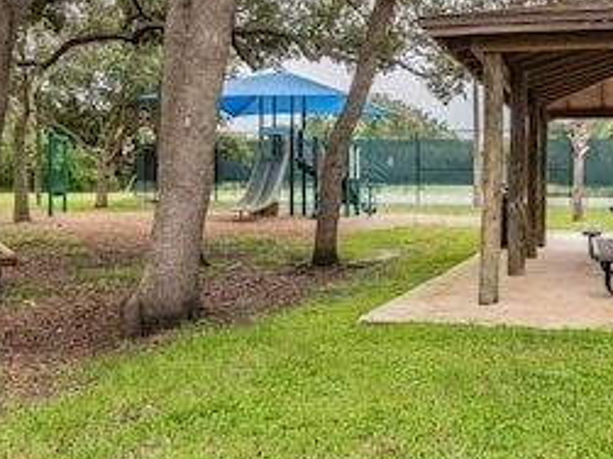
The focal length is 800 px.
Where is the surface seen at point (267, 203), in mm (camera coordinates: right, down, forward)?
(-695, -510, 15880)

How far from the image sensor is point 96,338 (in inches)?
223

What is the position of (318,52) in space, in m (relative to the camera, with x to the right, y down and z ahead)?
(0.19, -2.21, 10.04)

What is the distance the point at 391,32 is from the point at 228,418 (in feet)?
24.4

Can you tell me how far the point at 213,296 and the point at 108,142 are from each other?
1334 centimetres

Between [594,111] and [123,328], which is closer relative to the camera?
[123,328]

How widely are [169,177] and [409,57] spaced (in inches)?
236

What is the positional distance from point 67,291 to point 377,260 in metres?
3.60

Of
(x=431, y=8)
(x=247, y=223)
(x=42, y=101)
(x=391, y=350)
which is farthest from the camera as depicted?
(x=42, y=101)

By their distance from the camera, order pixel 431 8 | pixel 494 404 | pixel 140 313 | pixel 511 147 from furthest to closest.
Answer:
1. pixel 431 8
2. pixel 511 147
3. pixel 140 313
4. pixel 494 404

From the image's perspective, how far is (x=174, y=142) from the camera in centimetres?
544

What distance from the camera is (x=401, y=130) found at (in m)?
31.6

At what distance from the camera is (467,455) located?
315 centimetres

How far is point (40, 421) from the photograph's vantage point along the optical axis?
3.86 metres

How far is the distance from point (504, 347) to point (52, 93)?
16.4 meters

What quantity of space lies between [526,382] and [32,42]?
49.1 ft

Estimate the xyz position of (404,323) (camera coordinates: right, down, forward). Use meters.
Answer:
(0.68, 0.64, 5.45)

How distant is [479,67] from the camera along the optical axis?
23.1ft

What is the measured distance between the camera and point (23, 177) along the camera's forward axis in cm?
1487

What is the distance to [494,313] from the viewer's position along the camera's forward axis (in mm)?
5683

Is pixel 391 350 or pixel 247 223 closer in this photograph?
pixel 391 350

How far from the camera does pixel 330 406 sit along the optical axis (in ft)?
12.3

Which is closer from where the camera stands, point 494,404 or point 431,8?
point 494,404
